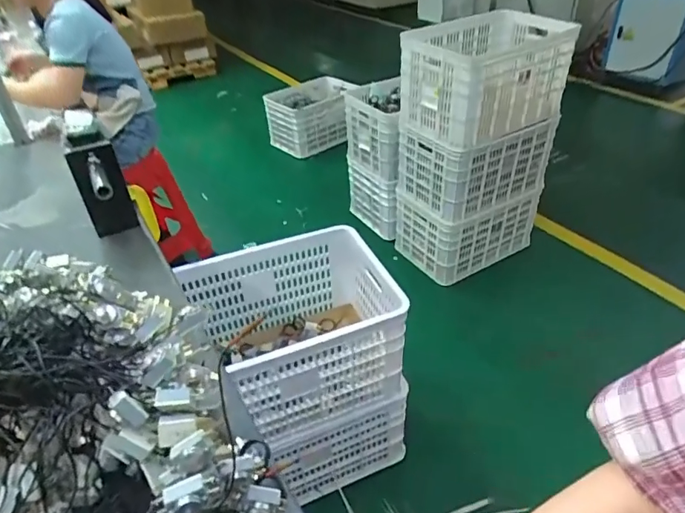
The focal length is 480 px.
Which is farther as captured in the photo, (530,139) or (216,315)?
(530,139)

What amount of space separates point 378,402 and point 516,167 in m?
1.084

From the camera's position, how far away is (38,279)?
2.161 feet

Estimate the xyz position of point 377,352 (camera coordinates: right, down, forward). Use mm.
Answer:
(75, 206, 1031)

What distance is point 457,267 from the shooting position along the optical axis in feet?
6.054

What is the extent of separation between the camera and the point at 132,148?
1.701 m

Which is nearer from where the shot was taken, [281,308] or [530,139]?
[281,308]

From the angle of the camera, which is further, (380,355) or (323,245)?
(323,245)

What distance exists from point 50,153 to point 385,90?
1237 mm

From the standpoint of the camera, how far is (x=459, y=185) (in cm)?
162.3

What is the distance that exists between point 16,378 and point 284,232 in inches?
73.73

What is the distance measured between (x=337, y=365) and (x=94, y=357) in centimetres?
51.1

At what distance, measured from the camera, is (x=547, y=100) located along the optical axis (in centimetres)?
169.3

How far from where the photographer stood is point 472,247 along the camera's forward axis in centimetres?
183.2

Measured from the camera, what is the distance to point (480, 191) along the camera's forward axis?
1704mm

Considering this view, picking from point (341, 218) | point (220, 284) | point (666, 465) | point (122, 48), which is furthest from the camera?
point (341, 218)

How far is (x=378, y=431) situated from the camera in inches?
47.52

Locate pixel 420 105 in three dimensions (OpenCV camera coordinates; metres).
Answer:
(0.263, -0.508, 1.624)

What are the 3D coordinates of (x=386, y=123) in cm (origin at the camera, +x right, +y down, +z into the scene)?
(16.2, -49.0, 177.5)

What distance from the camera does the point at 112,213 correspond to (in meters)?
1.026

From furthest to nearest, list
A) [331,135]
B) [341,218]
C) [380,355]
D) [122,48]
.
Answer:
1. [331,135]
2. [341,218]
3. [122,48]
4. [380,355]

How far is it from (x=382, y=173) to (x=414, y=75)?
0.430m

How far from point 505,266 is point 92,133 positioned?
5.393ft
